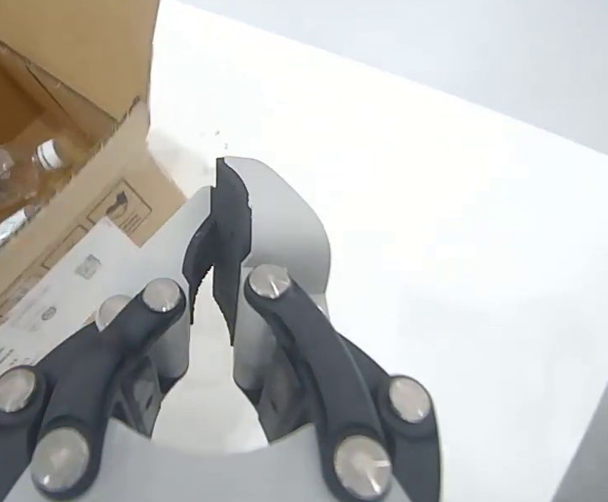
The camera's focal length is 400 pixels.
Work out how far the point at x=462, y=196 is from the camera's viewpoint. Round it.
Depth: 0.37 m.

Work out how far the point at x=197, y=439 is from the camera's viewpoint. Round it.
Depth: 0.32 m.

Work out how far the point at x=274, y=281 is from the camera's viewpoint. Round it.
Depth: 0.09 m.

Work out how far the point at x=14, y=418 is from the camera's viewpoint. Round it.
Depth: 0.06 m.

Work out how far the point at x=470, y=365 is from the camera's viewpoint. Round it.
Depth: 0.33 m.

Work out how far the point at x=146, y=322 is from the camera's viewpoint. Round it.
Depth: 0.08 m.

